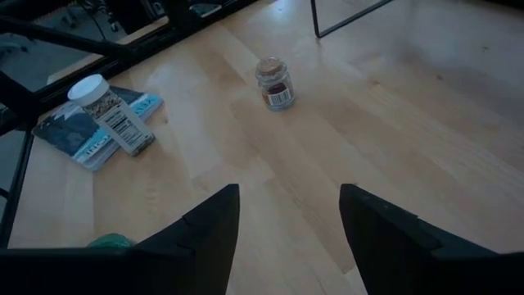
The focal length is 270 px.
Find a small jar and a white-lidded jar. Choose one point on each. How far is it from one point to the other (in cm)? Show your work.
Small jar: at (273, 78), depth ≈ 31.7 cm
White-lidded jar: at (104, 106), depth ≈ 31.9 cm
Offset in the image plane ≈ 20.8 cm
Depth offset = 31.9 - 31.7 = 0.2 cm
Total distance = √(offset in the image plane² + depth offset²) = √(20.8² + 0.2²) = 20.8 cm
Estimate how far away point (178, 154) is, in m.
0.354
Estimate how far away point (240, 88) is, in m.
0.406
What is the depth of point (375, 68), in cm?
35.0
